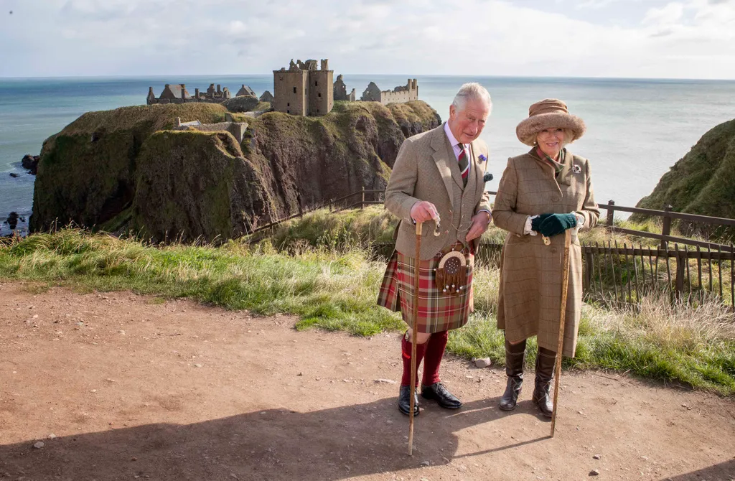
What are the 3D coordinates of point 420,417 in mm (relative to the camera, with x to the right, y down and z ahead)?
(405, 1360, 4359)

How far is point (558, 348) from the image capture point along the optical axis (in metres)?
4.14

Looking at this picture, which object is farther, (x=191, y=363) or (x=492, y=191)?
(x=492, y=191)

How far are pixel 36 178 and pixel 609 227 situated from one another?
6293 cm

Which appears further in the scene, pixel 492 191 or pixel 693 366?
pixel 492 191

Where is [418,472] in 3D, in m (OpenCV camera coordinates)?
(0.33, 1.49, 3.65)

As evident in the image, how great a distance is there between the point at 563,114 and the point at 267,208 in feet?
164

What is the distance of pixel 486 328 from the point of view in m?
6.00

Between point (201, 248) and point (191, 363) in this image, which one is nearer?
point (191, 363)

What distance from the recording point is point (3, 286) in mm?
7156

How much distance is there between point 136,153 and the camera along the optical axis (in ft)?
188

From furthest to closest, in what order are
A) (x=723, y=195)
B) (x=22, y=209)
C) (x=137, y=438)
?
(x=22, y=209) > (x=723, y=195) > (x=137, y=438)

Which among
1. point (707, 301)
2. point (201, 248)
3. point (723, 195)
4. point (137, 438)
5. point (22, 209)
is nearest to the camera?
point (137, 438)

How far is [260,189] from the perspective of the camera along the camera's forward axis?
50.8 metres

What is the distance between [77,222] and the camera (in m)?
59.2

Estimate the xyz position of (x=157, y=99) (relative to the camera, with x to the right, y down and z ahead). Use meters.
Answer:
(-27.41, -18.41, 74.06)

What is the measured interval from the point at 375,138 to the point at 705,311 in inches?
2527

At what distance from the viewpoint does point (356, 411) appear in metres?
4.45

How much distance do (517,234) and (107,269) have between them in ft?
19.2

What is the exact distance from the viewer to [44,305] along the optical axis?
6.53 meters

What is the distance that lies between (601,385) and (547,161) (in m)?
2.13

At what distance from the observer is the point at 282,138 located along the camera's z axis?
194 ft

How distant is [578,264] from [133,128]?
60.0 metres
